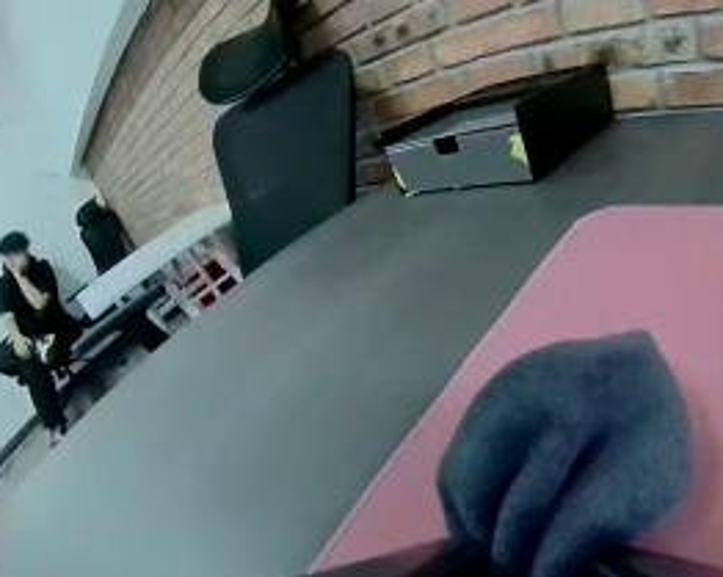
Operator: Roughly how far is the surface at [407, 340] from the bunched blue cloth at [572, 443] in the actual scene (inches)? Answer in JSON.
Robot: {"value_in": 6.4}
Operator: Depth estimate for the surface at [451, 120], please. Answer in inches. Answer in JSON.
Robot: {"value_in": 21.1}
Operator: Which of these is closer to the viewer: the surface at [619, 288] or the bunched blue cloth at [572, 443]? Answer in JSON.
Robot: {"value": "bunched blue cloth at [572, 443]"}
